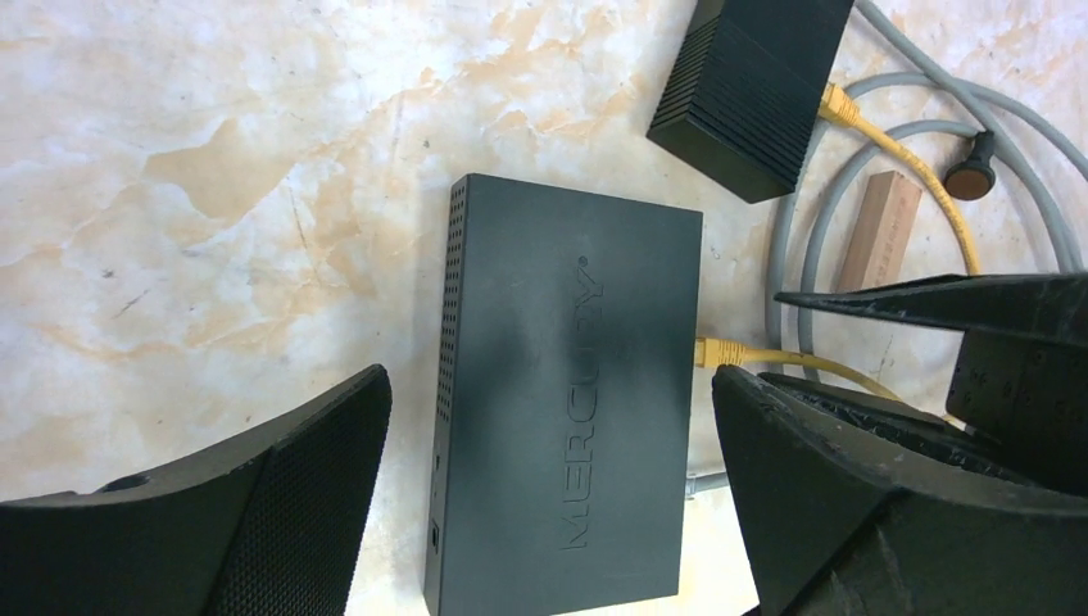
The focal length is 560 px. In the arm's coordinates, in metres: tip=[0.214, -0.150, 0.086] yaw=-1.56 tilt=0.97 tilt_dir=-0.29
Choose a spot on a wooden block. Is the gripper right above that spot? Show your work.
Wooden block: at (893, 193)
Where the gripper would land: (497, 367)
Offset right in the image ≈ 0.220 m
Offset up in the image ≈ 0.087 m
Image right, in the arm's axes = (cos(yaw), sin(yaw)) = (cos(-1.56), sin(-1.56)) = (0.011, -1.000)
Image up, in the arm's axes = (-sin(yaw), cos(yaw)) = (1.000, 0.011)
Move = offset right * image right + offset up * image up = 0.220 * (0.011, -1.000) + 0.087 * (1.000, 0.011) = (0.089, -0.219) m
New position = tip + move = (0.214, -0.150) + (0.089, -0.219) = (0.303, -0.369) m
Length of the move = sqrt(0.089^2 + (-0.219)^2) = 0.236 m
Lined up (within 0.02 m)? 0.236 >= 0.02, so no
